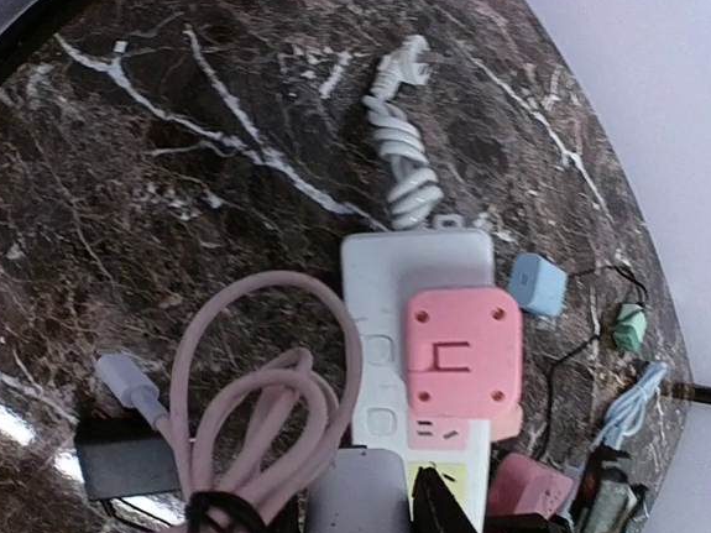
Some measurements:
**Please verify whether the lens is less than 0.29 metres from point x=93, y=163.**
Yes

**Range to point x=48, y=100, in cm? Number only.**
15.9

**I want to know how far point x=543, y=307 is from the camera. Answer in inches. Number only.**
12.2

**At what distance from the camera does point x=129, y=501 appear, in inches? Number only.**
7.1

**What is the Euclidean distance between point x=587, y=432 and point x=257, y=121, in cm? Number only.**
46.6

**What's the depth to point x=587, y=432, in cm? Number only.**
41.6

